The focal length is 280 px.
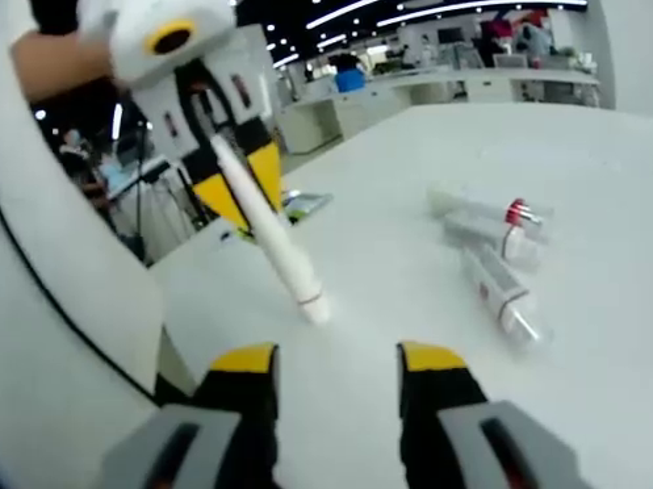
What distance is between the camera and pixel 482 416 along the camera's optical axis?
0.054 m

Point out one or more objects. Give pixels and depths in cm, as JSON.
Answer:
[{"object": "white tube", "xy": [273, 233], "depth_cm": 18.8}]

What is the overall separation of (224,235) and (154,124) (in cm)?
36.8

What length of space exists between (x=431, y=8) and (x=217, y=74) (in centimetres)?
610.9

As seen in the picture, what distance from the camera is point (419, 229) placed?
12.75 inches

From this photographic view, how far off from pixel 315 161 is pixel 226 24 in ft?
2.059

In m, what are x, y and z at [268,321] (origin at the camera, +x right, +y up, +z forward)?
(-0.060, -0.081, 0.276)

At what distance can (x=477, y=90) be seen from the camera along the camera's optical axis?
173.1cm

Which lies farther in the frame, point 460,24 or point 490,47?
point 460,24

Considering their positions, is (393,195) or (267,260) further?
(393,195)

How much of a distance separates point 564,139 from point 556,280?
44.4 cm

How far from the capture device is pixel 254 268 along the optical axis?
14.47 inches

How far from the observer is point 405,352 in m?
0.099

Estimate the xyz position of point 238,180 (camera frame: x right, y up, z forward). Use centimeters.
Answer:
(-5.5, 3.9, 16.2)

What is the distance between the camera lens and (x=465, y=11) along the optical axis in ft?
11.182

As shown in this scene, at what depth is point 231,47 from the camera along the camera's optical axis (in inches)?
5.25

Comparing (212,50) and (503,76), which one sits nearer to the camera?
(212,50)

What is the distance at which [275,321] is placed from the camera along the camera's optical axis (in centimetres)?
27.3
